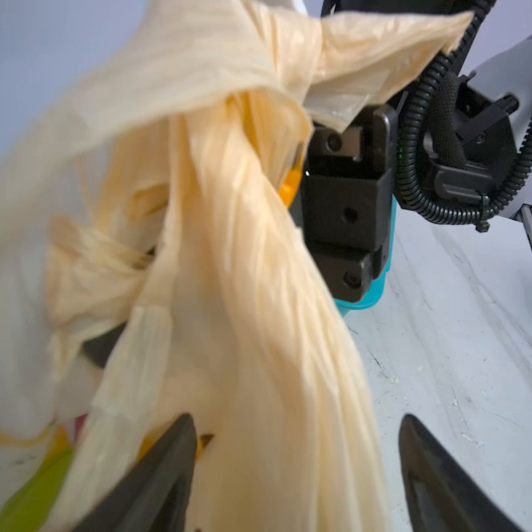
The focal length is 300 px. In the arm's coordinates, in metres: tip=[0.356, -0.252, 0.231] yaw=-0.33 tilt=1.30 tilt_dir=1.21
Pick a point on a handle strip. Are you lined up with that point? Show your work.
Handle strip: at (385, 50)
Where the gripper would land if lowered straight down: below the picture
Offset right in the picture ≈ 0.019 m
Offset up in the picture ≈ 0.067 m
Picture right, in the arm's axes = (cos(yaw), sin(yaw)) = (cos(-0.33), sin(-0.33)) = (0.946, -0.324)
Picture up, in the arm's axes = (-sin(yaw), cos(yaw)) = (0.324, 0.946)
Move = offset right × picture right + offset up × picture up = 0.019 × (0.946, -0.324) + 0.067 × (0.324, 0.946) = (0.040, 0.057) m
New position = tip + move = (0.356, -0.252) + (0.040, 0.057) = (0.396, -0.195) m
Distance to move = √(0.040² + 0.057²) = 0.070 m
Lined up (within 0.02 m)? 0.070 ≥ 0.02, so no
